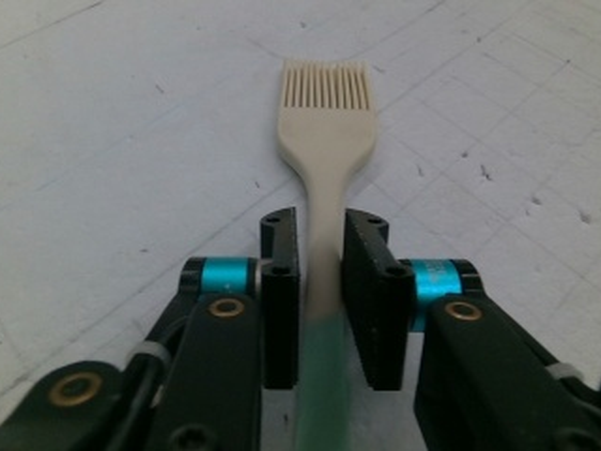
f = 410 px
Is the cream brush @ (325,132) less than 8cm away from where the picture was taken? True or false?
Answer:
false
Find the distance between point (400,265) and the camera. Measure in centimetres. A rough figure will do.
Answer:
8
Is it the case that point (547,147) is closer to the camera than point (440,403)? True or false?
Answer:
false
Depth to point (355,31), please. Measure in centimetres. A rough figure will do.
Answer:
17
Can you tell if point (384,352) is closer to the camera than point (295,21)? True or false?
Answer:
true
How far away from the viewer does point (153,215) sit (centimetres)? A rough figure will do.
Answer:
12
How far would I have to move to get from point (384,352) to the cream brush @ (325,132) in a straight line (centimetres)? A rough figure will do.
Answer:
7
